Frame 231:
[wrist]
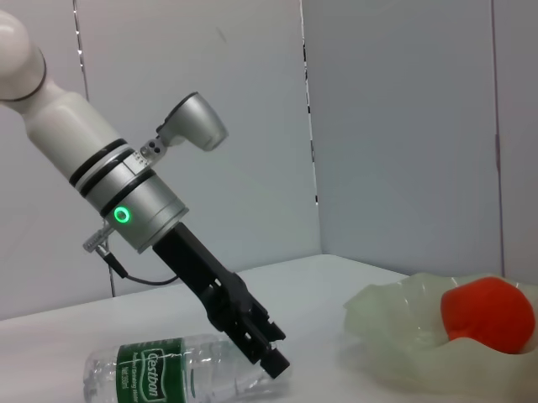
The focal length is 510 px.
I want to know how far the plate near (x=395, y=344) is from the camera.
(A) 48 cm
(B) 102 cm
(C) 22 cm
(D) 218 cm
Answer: A
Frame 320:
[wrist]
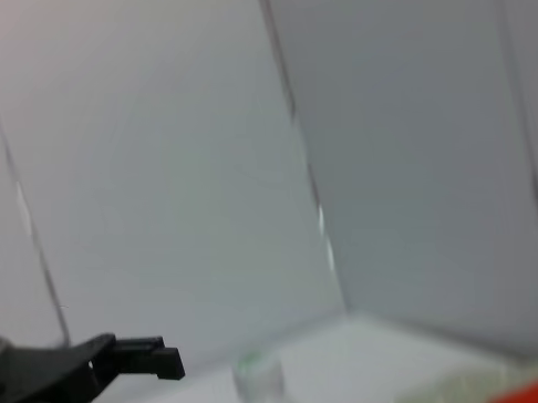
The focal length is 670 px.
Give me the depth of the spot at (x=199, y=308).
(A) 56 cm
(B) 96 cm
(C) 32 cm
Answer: B
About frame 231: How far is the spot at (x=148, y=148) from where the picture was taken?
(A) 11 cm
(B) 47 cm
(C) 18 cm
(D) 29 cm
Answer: B
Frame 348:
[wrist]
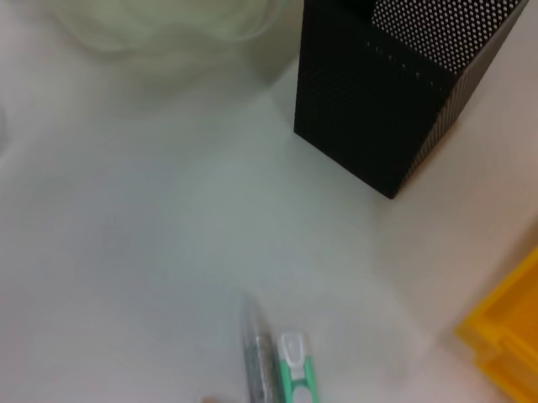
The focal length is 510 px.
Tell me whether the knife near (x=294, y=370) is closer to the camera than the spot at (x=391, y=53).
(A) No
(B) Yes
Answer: A
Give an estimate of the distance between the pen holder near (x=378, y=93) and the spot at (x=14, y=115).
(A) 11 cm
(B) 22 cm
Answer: B
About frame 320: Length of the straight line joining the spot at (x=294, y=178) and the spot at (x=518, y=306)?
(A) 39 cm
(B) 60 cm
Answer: A
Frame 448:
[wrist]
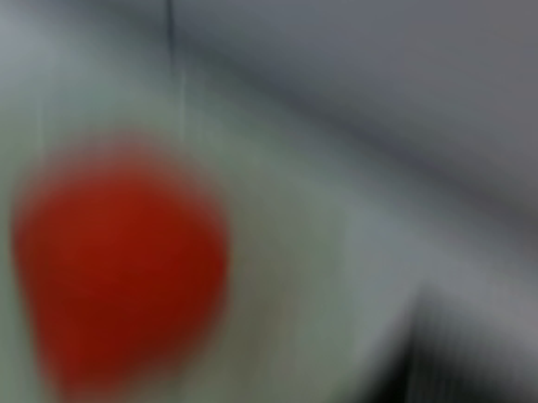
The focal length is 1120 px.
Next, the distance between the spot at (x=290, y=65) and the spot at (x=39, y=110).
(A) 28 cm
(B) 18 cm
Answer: B
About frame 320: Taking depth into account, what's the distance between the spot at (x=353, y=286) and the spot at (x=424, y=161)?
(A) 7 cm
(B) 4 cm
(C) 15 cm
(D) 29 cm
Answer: D
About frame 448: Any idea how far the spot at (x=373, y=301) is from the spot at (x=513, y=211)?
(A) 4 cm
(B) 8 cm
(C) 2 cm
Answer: B
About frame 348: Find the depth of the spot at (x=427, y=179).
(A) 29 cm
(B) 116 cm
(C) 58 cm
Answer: A
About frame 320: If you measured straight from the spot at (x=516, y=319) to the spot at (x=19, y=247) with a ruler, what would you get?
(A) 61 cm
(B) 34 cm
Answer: A
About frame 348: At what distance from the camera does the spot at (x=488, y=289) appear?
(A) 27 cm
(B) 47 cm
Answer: A
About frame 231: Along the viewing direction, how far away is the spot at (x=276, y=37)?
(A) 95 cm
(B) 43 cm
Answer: A
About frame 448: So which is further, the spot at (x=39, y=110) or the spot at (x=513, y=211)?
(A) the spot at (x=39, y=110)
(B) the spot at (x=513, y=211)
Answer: A
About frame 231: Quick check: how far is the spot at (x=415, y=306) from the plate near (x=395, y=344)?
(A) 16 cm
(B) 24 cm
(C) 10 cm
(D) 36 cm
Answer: C
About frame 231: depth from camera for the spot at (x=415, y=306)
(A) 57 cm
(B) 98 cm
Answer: A
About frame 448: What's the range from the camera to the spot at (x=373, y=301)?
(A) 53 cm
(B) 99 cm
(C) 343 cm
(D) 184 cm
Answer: A
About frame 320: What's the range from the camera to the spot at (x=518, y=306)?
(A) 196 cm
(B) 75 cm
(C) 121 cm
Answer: B
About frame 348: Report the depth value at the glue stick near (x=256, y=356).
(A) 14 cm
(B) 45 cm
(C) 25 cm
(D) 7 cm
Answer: C
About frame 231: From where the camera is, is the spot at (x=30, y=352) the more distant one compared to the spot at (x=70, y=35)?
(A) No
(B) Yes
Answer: A
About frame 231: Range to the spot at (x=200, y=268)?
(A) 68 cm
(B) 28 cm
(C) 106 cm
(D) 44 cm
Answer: D
